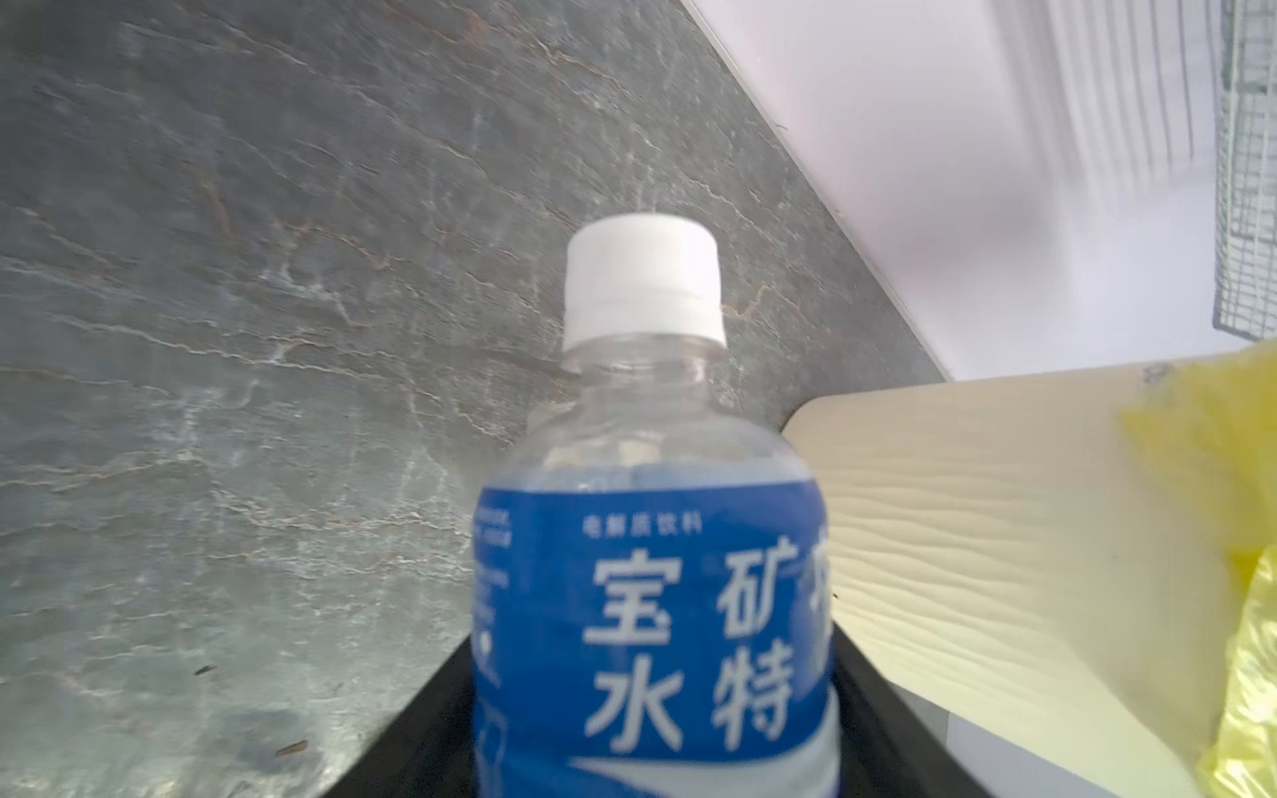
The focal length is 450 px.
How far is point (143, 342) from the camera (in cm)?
16.4
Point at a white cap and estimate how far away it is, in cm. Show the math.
Pixel: (640, 284)
Edges: (565, 283), (719, 278)
Size in the image = sqrt((719 - 565)^2 + (283 - 278)^2) = 154 px
Real size ≈ 3.1 cm
Distance = focal length * real size / size in the image = 450 * 3.1 / 154 = 9.1 cm
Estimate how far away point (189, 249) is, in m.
0.173
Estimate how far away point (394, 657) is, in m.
0.211
